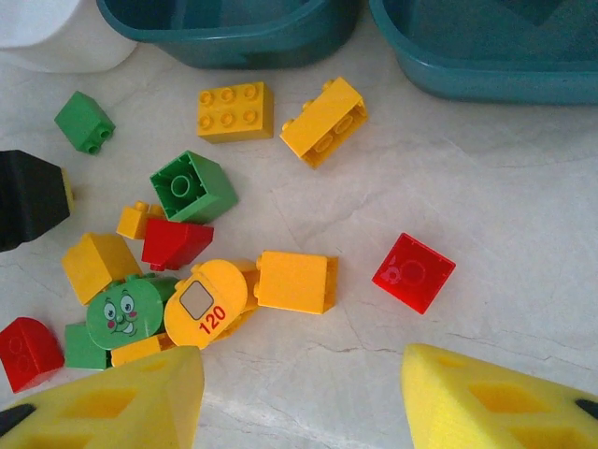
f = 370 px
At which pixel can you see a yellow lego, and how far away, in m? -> (296, 281), 0.203m
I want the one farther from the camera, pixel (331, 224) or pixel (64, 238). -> pixel (64, 238)
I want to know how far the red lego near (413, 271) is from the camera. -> around 0.193m
